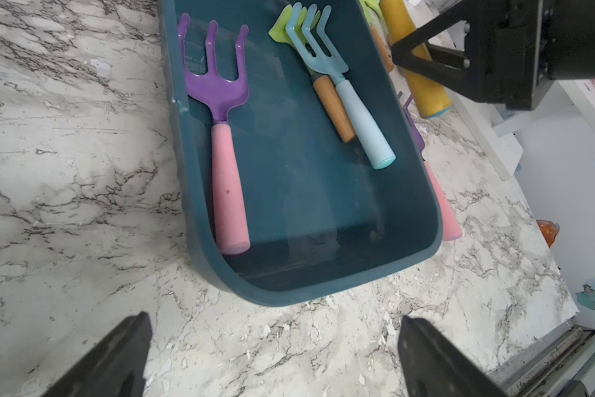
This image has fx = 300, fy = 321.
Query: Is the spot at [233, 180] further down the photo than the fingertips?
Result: No.
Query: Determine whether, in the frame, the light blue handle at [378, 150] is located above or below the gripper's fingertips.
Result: The light blue handle at [378, 150] appears above the gripper's fingertips in the frame.
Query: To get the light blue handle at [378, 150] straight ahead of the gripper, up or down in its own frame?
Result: In the tool frame, pointing straight at the light blue handle at [378, 150] requires the gripper to move down.
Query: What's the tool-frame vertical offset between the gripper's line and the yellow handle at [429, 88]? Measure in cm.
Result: Looking through the wrist camera, the vertical separation between the gripper's forward line and the yellow handle at [429, 88] is 3.0 cm up.
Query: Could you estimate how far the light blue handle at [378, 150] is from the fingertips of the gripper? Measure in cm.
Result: The light blue handle at [378, 150] lies roughly 25.6 cm from the fingertips.
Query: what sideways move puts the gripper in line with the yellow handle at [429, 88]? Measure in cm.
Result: I need to move sideways to line up with the yellow handle at [429, 88], and the move is 11.4 cm right.
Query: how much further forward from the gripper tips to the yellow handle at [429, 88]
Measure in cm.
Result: Ignoring sideways offset, the yellow handle at [429, 88] is ahead of the fingertips along the tool axis by 15.6 cm.
